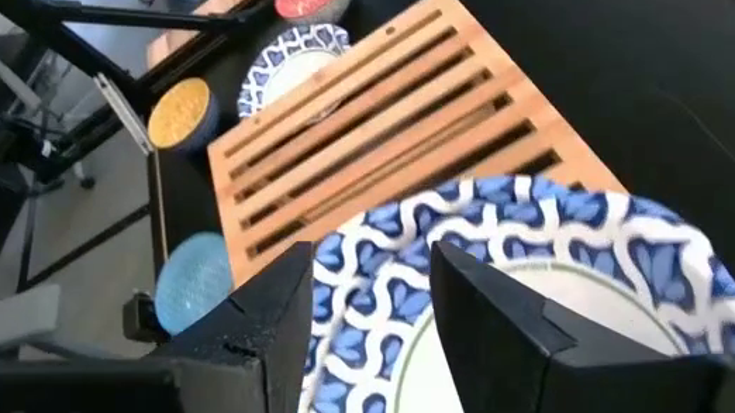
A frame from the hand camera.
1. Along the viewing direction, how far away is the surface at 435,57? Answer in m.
approximately 0.297 metres
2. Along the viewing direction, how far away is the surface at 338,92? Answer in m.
approximately 0.322 metres
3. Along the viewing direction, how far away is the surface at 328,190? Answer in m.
approximately 0.297 metres
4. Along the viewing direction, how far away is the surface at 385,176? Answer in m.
approximately 0.284 metres
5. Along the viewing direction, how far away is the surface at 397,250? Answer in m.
approximately 0.226 metres
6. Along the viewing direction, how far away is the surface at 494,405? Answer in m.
approximately 0.076 metres
